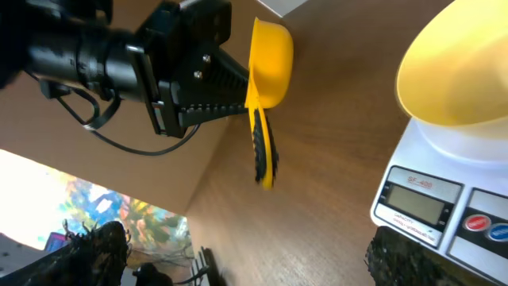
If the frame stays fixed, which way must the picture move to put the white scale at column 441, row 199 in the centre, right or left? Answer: left
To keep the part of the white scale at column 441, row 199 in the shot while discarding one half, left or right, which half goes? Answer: left
